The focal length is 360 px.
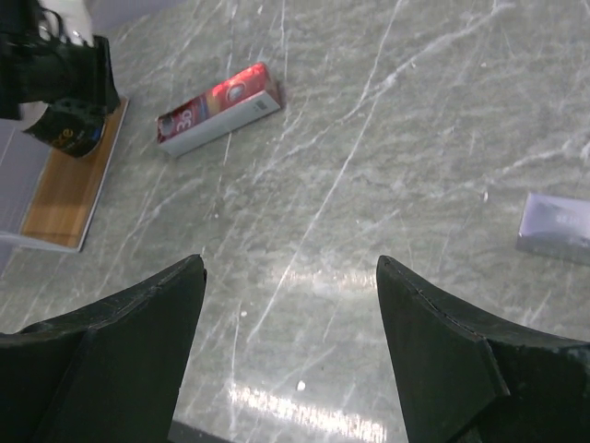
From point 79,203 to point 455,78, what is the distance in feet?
2.048

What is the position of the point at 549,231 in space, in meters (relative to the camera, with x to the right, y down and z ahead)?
(0.192, 0.009, 0.277)

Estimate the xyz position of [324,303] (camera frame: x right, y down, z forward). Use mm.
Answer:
(25, 89, 387)

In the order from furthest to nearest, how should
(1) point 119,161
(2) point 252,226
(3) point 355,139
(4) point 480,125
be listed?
(1) point 119,161 → (2) point 252,226 → (3) point 355,139 → (4) point 480,125

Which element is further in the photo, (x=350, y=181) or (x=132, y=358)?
(x=350, y=181)

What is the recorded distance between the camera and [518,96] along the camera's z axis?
0.364m

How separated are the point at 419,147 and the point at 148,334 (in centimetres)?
36.0

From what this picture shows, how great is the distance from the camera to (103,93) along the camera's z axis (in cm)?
47.7

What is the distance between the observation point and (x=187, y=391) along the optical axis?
43.0 cm

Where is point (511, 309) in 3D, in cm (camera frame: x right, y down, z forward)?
(18.1, 7.8, 31.0)

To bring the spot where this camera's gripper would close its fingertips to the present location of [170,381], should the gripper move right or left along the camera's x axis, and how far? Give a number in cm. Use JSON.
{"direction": "left", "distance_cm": 3.6}

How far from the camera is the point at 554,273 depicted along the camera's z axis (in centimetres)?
30.4

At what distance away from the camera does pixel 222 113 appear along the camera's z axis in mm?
497

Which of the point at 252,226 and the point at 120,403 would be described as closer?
the point at 120,403

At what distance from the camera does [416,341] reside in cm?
9.6

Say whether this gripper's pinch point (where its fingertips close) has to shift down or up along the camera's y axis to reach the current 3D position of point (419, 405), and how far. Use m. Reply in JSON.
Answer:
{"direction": "down", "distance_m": 0.030}

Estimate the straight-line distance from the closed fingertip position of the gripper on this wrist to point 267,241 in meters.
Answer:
0.298

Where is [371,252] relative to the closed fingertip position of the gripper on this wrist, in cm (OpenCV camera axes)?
(7.9, 1.6, 23.2)

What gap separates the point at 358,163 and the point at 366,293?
0.492 feet

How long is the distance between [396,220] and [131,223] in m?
0.417

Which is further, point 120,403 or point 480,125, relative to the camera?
point 480,125

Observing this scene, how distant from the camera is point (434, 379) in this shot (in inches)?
3.27

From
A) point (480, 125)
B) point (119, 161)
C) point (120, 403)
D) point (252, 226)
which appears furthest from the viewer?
point (119, 161)

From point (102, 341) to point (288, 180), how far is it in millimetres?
392

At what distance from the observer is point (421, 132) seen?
0.398 meters

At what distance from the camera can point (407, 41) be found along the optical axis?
0.444 m
